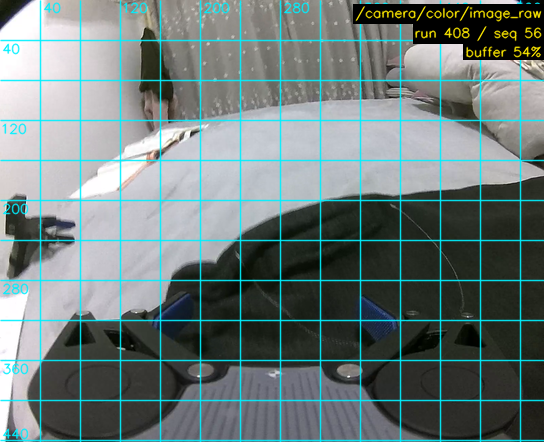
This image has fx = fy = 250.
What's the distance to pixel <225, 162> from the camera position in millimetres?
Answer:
535 millimetres
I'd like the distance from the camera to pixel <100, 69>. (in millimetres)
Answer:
1238 millimetres
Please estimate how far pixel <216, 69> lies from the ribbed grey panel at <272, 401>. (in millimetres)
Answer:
2367 millimetres
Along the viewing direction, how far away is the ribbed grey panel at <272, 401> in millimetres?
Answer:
46 millimetres
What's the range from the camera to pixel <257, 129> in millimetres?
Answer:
752 millimetres
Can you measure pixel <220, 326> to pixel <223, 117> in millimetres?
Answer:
1226 millimetres
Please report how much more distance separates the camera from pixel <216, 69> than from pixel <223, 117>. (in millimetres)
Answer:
649 millimetres
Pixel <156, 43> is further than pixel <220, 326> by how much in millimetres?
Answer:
1405 millimetres
